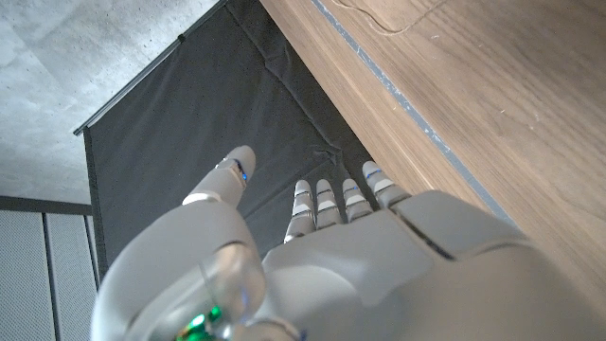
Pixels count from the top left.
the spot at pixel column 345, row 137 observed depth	56.9 centimeters
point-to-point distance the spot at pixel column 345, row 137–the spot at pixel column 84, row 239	164.0 centimeters
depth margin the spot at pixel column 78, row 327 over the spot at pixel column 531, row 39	91.9 centimeters
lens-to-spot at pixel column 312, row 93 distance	62.6 centimeters
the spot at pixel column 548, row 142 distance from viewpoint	15.5 centimeters
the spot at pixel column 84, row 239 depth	126.9 centimeters
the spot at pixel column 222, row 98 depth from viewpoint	72.0 centimeters
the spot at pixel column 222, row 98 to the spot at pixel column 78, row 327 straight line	130.3 centimeters
